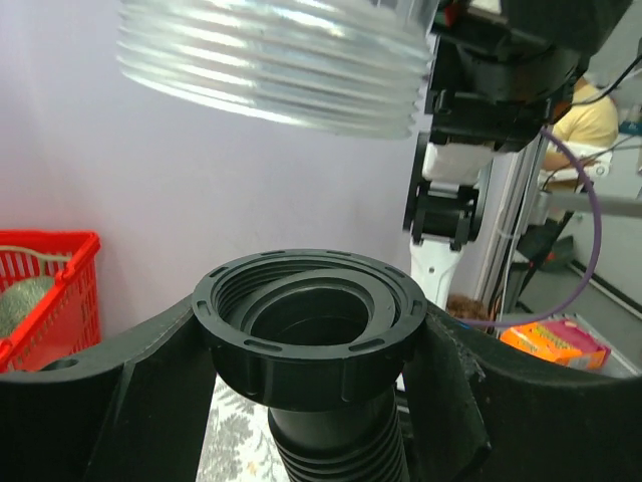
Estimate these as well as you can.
Prompt: Depth reading at point (625, 325) in cm?
Response: 209.2

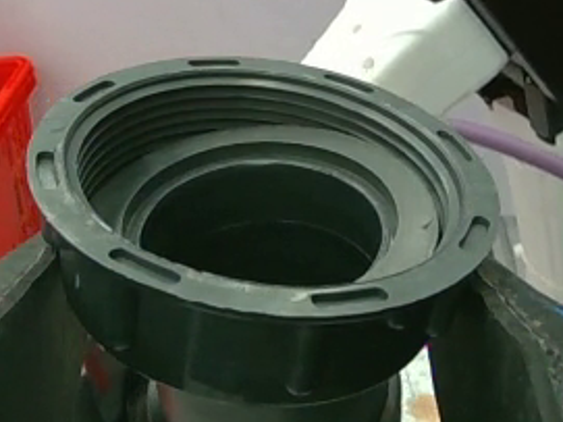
Prompt: Depth reading at point (142, 300) in cm?
Response: 9.9

